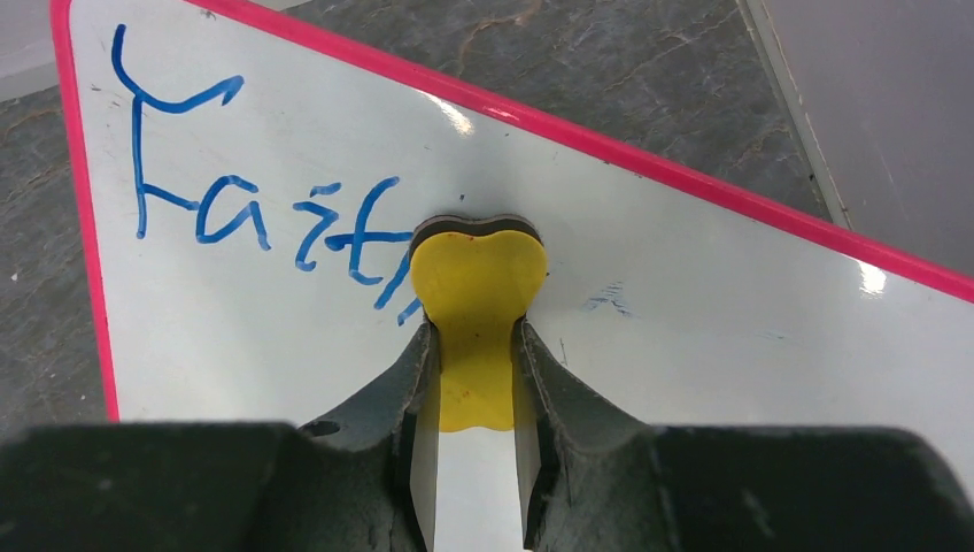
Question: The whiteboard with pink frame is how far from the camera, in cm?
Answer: Around 17.1 centimeters.

